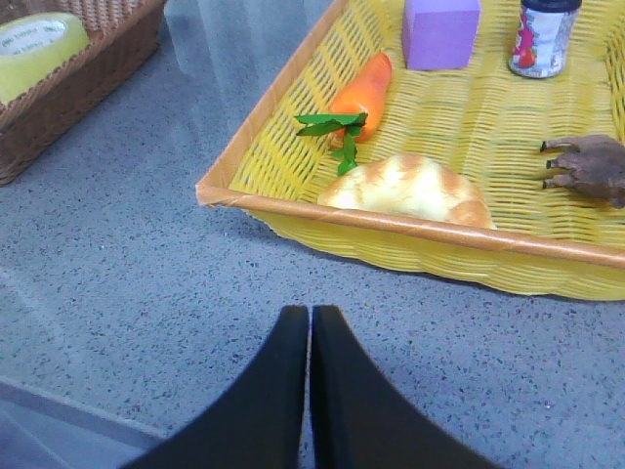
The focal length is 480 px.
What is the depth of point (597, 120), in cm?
39.4
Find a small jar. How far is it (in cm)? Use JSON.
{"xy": [548, 20], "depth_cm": 40.3}
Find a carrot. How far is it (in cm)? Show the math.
Position in the image: (363, 95)
Endpoints: (352, 80), (383, 109)
Apparent size = √((383 − 352)² + (109 − 80)²) = 42 px
True size ≈ 3.6 cm
Depth = focal length × true size ÷ apparent size = 480 × 3.6 ÷ 42 = 41.1 cm
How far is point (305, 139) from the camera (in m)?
0.365
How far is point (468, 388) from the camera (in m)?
0.256
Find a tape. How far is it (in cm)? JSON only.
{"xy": [37, 41], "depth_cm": 50.1}
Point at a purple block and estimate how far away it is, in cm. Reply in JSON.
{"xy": [439, 31], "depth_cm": 43.6}
